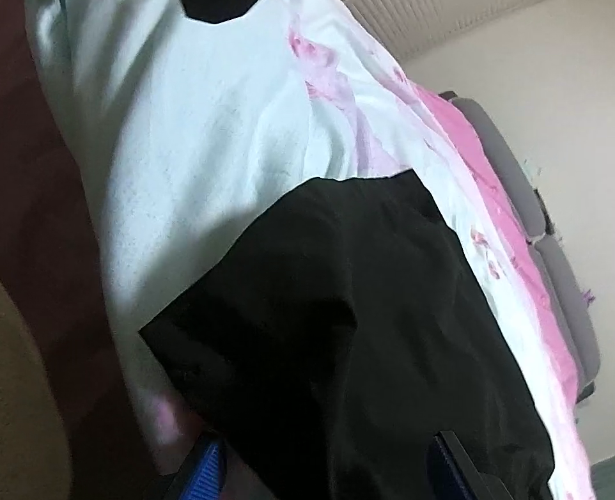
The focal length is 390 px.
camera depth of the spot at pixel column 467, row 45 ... 221 centimeters
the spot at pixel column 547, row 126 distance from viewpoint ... 205 centimeters
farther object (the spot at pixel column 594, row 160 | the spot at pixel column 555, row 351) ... the spot at pixel column 594, row 160
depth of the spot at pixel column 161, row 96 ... 15 centimeters
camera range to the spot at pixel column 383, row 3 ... 167 centimeters
